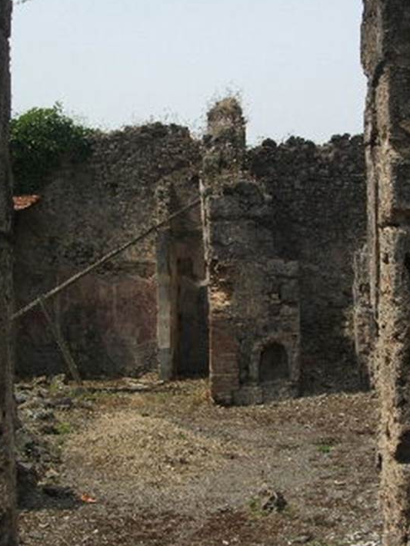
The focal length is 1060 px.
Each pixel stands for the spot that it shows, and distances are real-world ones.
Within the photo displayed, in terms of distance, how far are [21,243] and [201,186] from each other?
4.19 metres

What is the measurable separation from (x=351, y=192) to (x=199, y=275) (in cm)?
324

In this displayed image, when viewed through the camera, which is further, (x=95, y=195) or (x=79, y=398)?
(x=95, y=195)

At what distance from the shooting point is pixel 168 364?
18065mm

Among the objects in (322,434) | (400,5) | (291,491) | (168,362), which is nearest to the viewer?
(400,5)

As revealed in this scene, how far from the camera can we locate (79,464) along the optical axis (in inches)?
427

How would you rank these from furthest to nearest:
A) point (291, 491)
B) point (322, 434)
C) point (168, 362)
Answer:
1. point (168, 362)
2. point (322, 434)
3. point (291, 491)

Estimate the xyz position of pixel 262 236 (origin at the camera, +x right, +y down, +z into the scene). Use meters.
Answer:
(0.87, -0.54, 15.84)

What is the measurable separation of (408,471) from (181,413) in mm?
9280

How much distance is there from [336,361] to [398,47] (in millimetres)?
11642

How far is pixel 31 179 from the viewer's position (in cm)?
1962

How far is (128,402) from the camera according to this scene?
15.9 meters

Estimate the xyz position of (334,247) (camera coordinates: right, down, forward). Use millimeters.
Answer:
(2171, -427, 17755)

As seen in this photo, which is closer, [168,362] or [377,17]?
[377,17]

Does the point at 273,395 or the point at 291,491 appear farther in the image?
the point at 273,395

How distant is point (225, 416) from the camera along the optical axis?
573 inches

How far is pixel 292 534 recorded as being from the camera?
7972 millimetres

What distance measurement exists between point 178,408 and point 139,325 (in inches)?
153

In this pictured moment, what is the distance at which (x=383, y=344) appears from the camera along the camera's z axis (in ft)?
19.4

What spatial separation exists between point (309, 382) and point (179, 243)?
4.03 metres

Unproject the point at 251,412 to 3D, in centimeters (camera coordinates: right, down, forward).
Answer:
(65, 194, 1472)

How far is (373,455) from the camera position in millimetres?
11160

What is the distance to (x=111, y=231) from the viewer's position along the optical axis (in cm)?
1945
